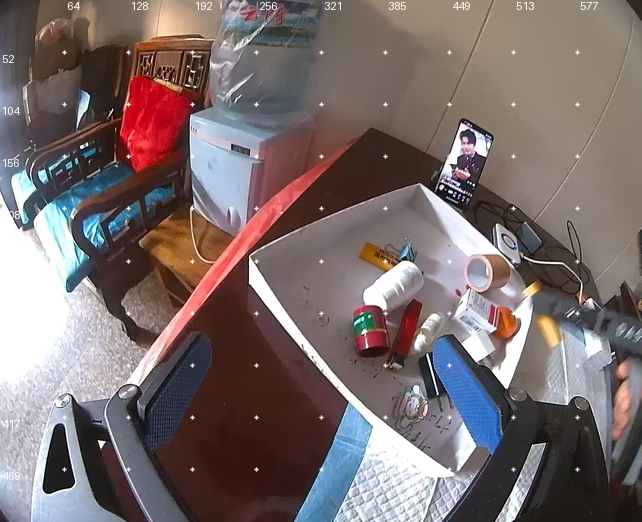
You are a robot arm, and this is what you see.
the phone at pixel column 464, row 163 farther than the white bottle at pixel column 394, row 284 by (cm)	16.2
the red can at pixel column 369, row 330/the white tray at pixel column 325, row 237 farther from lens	white tray
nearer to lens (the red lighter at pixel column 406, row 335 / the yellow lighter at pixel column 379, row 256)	red lighter
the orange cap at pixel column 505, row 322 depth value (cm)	26.0
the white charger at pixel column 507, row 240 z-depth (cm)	41.4
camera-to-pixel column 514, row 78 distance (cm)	41.0
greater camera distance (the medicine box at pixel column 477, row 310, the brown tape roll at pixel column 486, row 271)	brown tape roll
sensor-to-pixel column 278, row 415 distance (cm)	18.0
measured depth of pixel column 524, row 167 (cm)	53.9
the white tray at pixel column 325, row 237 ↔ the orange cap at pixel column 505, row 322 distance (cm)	23.9
